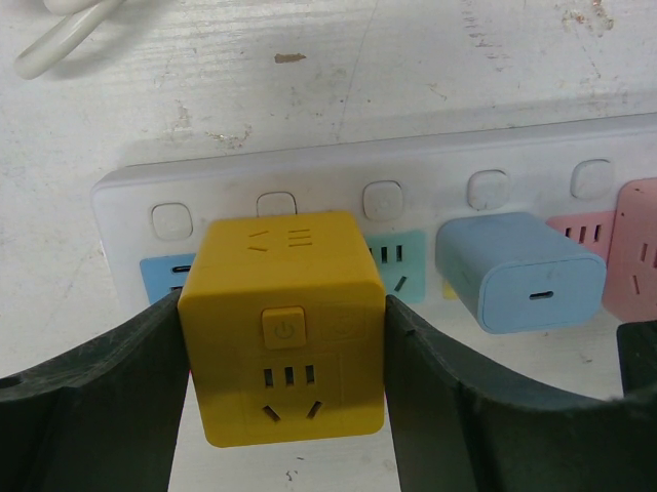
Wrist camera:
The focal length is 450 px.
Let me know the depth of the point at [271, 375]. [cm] 13.2
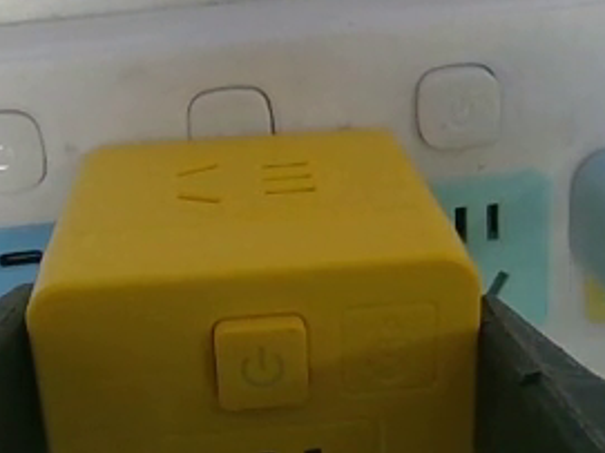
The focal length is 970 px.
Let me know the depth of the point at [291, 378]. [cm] 12.7
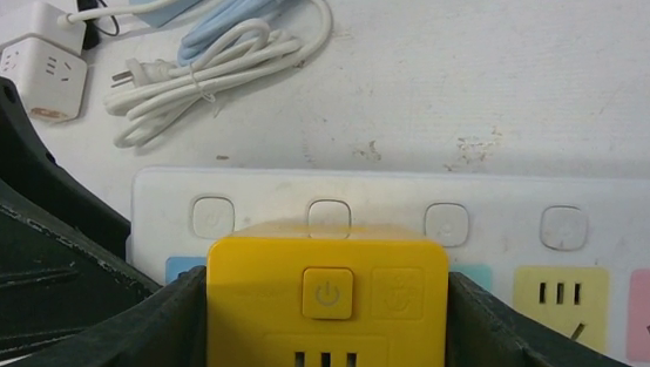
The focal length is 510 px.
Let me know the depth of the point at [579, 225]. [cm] 17.7
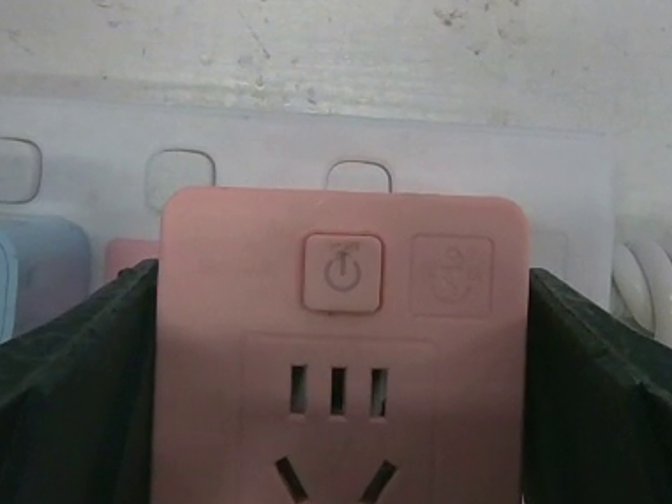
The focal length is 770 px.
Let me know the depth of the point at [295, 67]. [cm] 20.9
